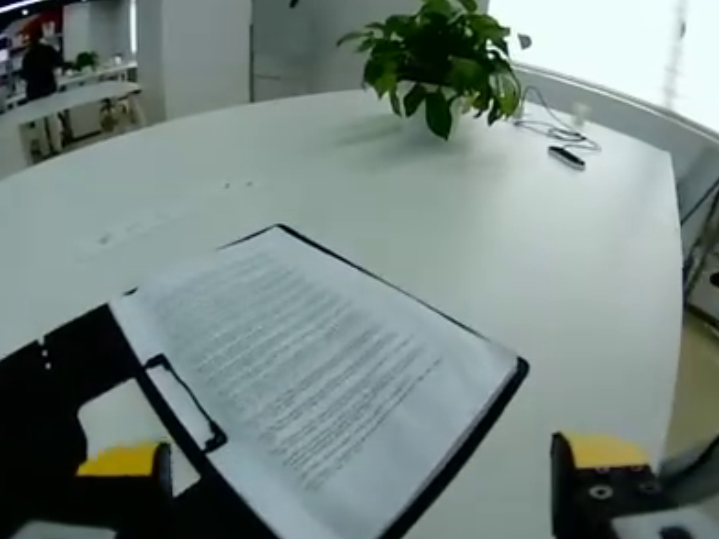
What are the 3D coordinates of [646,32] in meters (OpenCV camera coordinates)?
(1.597, -1.321, 1.387)

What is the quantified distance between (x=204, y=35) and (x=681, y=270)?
2921mm

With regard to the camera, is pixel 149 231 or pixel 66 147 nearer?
pixel 149 231

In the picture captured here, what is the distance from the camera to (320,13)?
2.733 metres

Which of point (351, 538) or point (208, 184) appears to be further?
point (208, 184)

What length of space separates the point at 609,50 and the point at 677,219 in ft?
5.538

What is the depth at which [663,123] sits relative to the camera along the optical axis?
1.535 m

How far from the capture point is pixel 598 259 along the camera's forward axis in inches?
17.31

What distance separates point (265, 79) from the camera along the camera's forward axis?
3.385 metres

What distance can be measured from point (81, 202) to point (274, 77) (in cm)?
331.7

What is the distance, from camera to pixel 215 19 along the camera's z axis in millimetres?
2216

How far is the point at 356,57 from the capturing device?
2.716 m

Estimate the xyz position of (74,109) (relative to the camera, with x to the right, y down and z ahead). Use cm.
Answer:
(-342.4, -191.6, 339.6)

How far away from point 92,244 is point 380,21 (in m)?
2.783

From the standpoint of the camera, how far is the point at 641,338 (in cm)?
31.6

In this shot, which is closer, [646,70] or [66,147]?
[646,70]

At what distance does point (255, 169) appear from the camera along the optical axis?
2.010 ft

